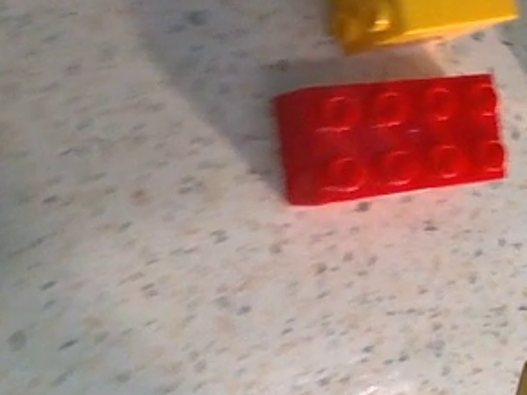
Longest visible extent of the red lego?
Best guess, 6.5 centimeters.
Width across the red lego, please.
I'd estimate 3.0 centimeters.
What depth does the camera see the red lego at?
About 19.2 centimeters from the camera.
